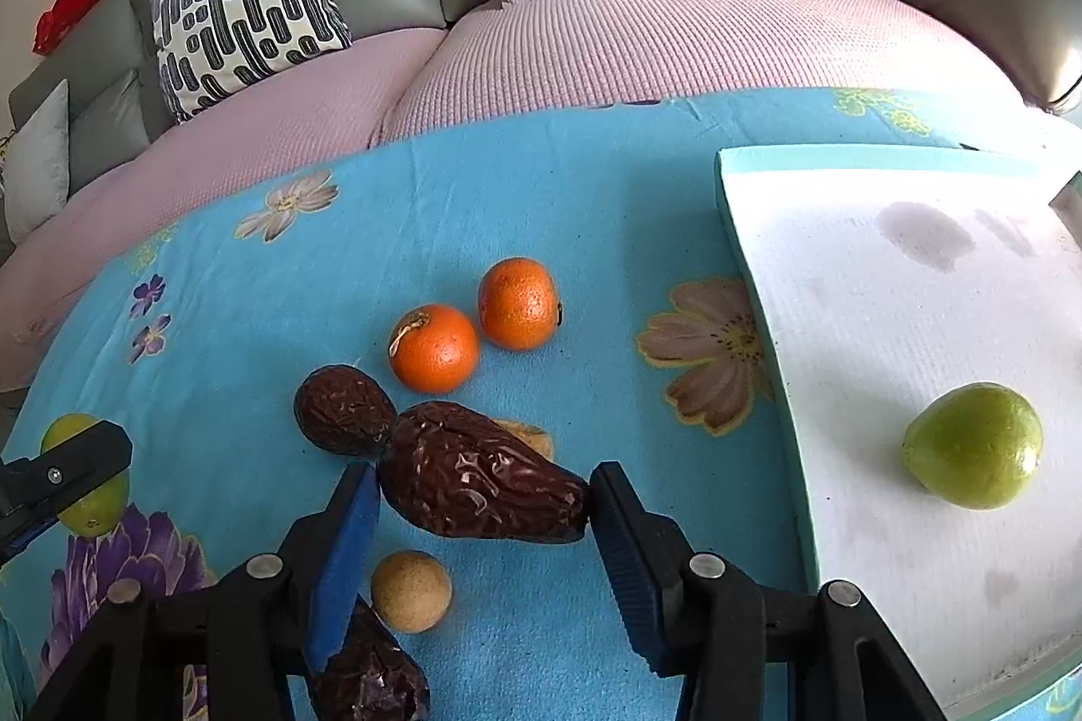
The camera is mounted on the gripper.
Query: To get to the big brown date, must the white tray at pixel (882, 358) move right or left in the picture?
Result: left
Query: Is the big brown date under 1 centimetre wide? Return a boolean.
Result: False
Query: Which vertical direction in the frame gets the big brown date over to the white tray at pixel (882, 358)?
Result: up
